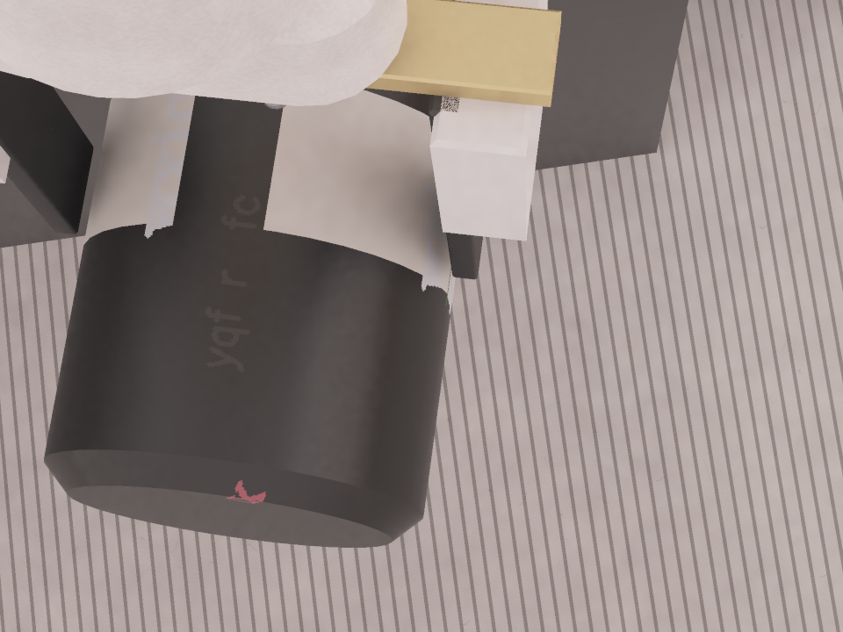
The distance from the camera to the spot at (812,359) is 129cm.
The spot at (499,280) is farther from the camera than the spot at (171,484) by 97cm.
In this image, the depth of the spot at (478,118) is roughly 29cm.
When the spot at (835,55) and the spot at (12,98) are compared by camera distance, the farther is the spot at (835,55).
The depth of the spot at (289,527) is 39cm.
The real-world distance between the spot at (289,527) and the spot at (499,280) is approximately 94cm.
